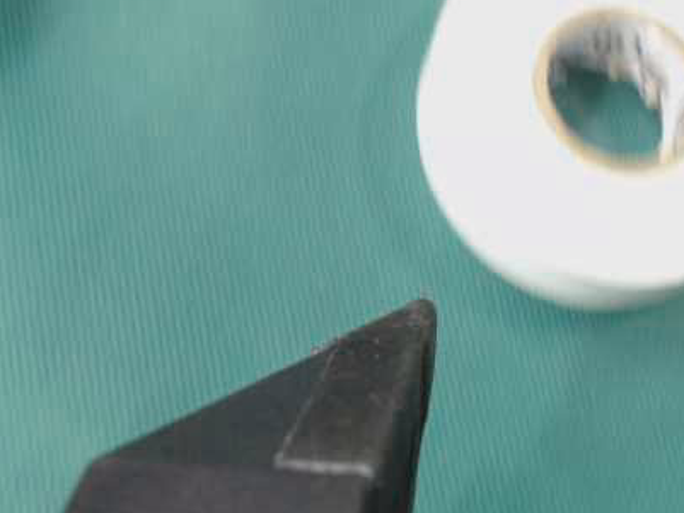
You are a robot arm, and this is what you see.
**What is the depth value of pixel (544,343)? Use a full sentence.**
By my estimate, pixel (544,343) is 8.7 inches from the camera.

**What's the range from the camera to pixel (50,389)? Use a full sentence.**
Pixel (50,389) lies at roughly 8.2 inches from the camera.

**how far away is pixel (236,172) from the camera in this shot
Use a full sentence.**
Relative to the camera, pixel (236,172) sits at a depth of 8.8 inches.

